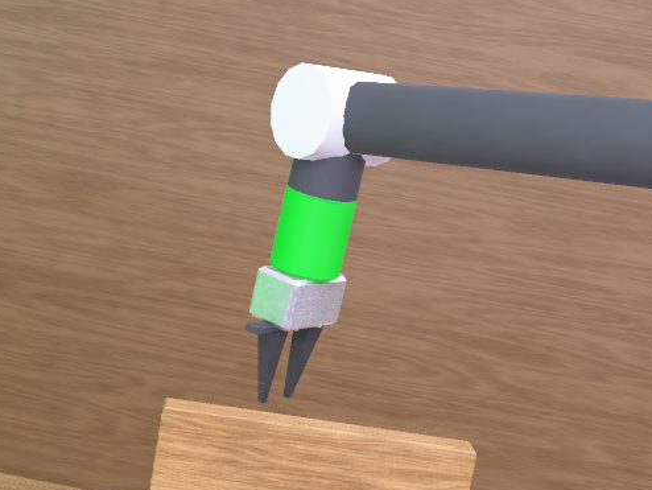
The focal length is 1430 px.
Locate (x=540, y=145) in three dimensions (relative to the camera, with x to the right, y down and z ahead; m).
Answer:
(0.158, -0.073, 1.055)

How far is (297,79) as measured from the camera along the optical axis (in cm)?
123.9

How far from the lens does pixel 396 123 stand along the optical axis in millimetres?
1165

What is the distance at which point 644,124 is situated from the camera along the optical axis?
38.86 inches

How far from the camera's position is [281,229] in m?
1.272

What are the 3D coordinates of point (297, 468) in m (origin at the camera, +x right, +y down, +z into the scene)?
(-0.048, 0.375, 2.406)

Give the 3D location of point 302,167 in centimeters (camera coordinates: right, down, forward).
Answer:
(-2.0, -6.8, 125.2)

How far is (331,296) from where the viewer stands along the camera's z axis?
1.302 metres

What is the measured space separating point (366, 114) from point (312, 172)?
0.084 meters

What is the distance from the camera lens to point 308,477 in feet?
7.909

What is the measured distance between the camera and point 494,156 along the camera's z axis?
3.598ft

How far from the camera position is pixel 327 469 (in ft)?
7.912

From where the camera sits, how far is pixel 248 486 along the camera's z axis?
240.4 centimetres
